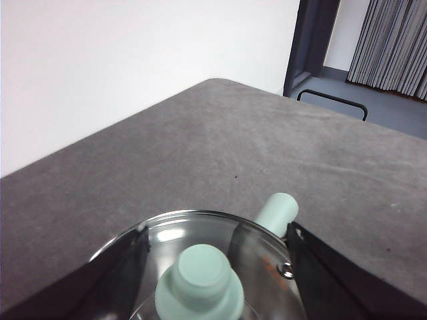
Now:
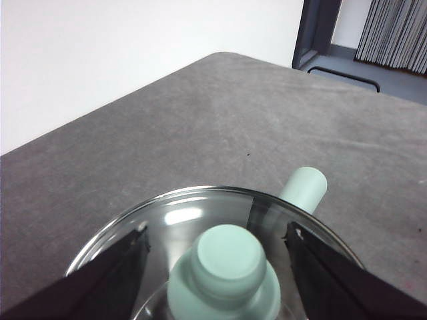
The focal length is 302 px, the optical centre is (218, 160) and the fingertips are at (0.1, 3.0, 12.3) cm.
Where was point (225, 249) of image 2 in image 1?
[199, 263]
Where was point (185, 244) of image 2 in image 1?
[171, 259]
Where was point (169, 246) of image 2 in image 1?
[159, 261]
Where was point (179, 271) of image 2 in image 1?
[164, 280]
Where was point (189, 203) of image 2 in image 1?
[177, 224]
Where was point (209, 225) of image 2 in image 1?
[190, 244]
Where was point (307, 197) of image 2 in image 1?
[280, 219]
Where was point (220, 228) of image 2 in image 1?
[196, 247]
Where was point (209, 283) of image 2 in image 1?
[186, 289]
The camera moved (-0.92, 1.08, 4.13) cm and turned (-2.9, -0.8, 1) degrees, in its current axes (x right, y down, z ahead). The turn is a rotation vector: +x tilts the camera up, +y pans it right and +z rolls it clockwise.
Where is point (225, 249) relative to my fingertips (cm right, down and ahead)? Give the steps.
Match in image 1: (199, 263)
Lens distortion: small
Corrected for the turn = (199, 263) rotated by (2.9, 0.8, -1) degrees = (205, 246)
Shift in x = 205 - 225 = -20 px
Pixels from centre = 205 - 218 = -13 px
Depth = (focal length * move right - pixels from centre * move ahead) / shift = (302 * (-0.92) - (-13) * 4.13) / (-20) = (-277.84 - (-53.69)) / (-20) = -224.15 / (-20) = 11.2 cm
Right of the camera = (x - centre x) * depth / focal length = (225 - 218) * 11.2 / 302 = 0.3 cm
Down from the camera = (y - centre y) * depth / focal length = (249 - 160) * 11.2 / 302 = 3.3 cm
Offset = (right, down, depth) - fingertips = (0.3, 3.3, 11.2) - (0.1, 3.0, 12.3) = (0.2, 0.3, -1.1) cm
Between the fingers? yes
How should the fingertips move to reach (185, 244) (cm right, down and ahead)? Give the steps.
Match in image 1: (171, 259)
Lens distortion: small
Corrected for the turn = (171, 259) rotated by (2.9, 0.8, -1) degrees = (178, 243)
Shift in x = 178 - 185 = -7 px, too small to triangulate
Estimated depth: about 20.8 cm
Right of the camera = (x - centre x) * depth / focal length = (185 - 218) * 20.8 / 302 = -2.3 cm
Down from the camera = (y - centre y) * depth / focal length = (244 - 160) * 20.8 / 302 = 5.8 cm
Offset = (right, down, depth) - fingertips = (-2.3, 5.8, 20.8) - (0.1, 3.0, 12.3) = (-2.4, 2.8, 8.5) cm
Between the fingers? no
